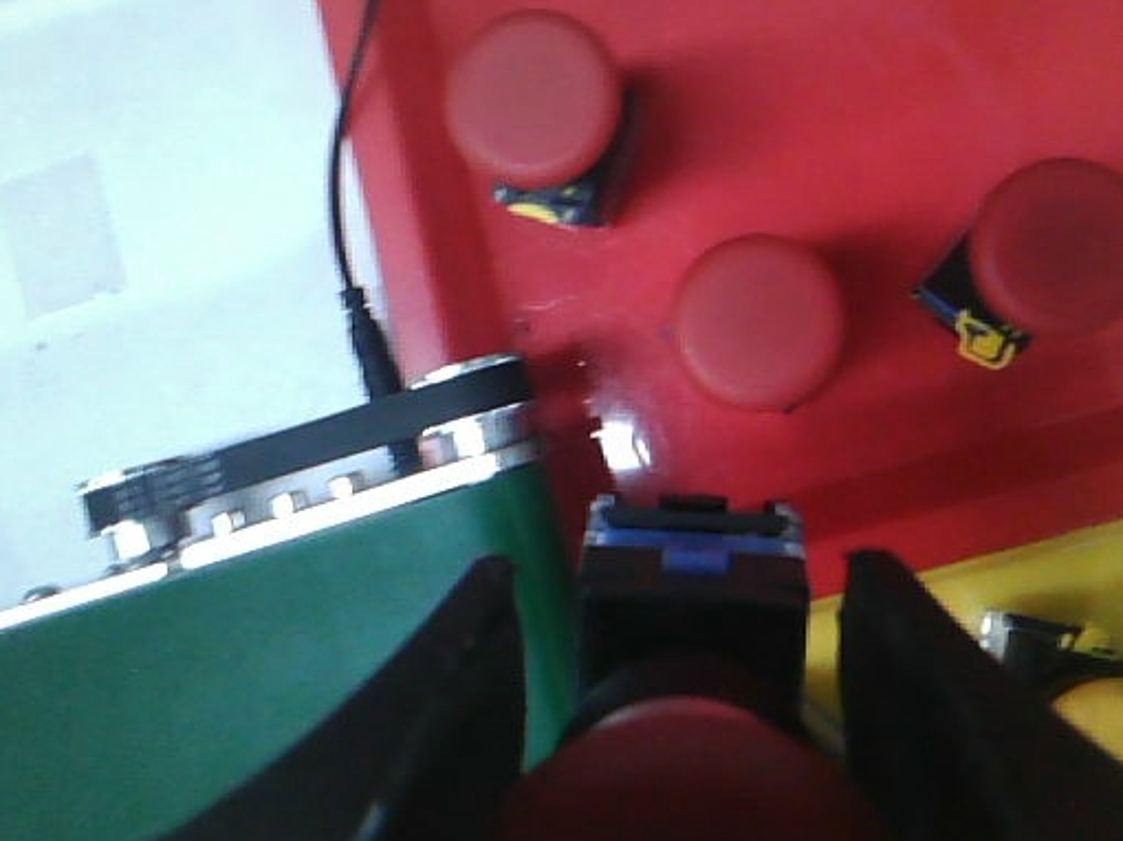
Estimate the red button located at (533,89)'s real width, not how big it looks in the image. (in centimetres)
3.8
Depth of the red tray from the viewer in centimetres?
31.0
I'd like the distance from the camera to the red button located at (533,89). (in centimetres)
23.6
